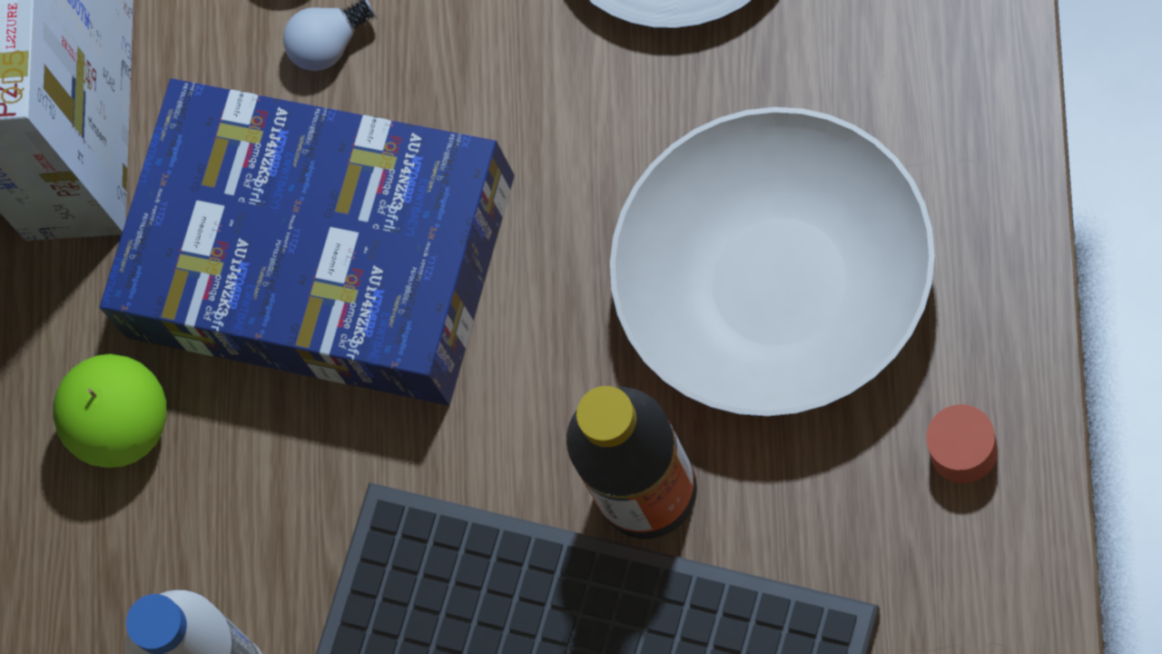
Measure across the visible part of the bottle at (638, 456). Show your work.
True size ≈ 5.5 cm
Opposite edges: (586, 485), (676, 436)
Size in the image = √((676 − 586)² + (485 − 436)²) = 102 px
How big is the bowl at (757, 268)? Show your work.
True size ≈ 18.3 cm
Opposite edges: (626, 334), (917, 188)
Size in the image = √((917 − 626)² + (334 − 188)²) = 326 px
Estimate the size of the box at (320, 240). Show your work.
True size ≈ 20.9 cm
Opposite edges: (132, 201), (486, 275)
Size in the image = √((486 − 132)² + (275 − 201)²) = 362 px
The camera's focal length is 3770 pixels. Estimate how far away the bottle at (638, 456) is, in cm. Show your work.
Depth = focal length × true size ÷ size in the image = 3770 × 5.5 ÷ 102 = 203.3 cm
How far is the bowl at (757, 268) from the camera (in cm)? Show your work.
Depth = focal length × true size ÷ size in the image = 3770 × 18.3 ÷ 326 = 211.6 cm
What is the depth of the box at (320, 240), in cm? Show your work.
Depth = focal length × true size ÷ size in the image = 3770 × 20.9 ÷ 362 = 217.7 cm
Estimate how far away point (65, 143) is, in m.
2.129
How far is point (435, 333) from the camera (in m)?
2.124
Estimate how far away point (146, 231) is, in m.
2.174
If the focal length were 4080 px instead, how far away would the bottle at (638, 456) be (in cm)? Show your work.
Depth = focal length × true size ÷ size in the image = 4080 × 5.5 ÷ 102 = 220.0 cm
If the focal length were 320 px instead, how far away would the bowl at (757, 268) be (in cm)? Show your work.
Depth = focal length × true size ÷ size in the image = 320 × 18.3 ÷ 326 = 18.0 cm
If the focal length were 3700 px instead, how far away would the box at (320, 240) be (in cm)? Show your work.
Depth = focal length × true size ÷ size in the image = 3700 × 20.9 ÷ 362 = 213.6 cm
